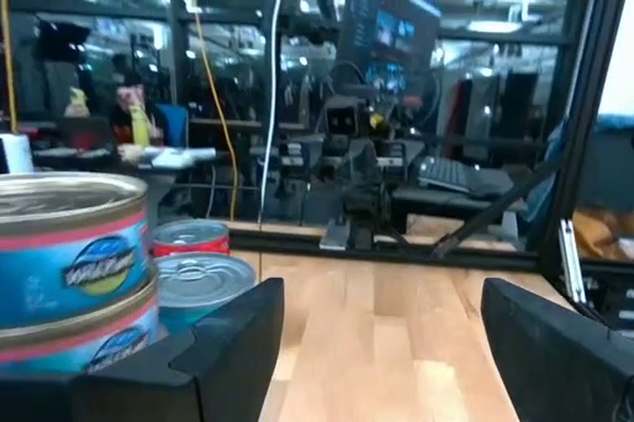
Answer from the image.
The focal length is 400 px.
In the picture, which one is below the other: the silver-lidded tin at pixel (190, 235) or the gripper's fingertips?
the gripper's fingertips
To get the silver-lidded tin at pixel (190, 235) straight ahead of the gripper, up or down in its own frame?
down
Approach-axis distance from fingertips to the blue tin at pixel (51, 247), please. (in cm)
3.2
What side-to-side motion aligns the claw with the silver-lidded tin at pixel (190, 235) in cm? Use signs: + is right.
-19.2
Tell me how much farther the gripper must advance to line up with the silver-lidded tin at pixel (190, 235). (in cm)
32.6
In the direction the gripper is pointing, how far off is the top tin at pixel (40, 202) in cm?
6.9
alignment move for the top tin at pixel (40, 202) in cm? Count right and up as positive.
[-14.5, 0.5]
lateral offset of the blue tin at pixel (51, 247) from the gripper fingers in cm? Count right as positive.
-11.6
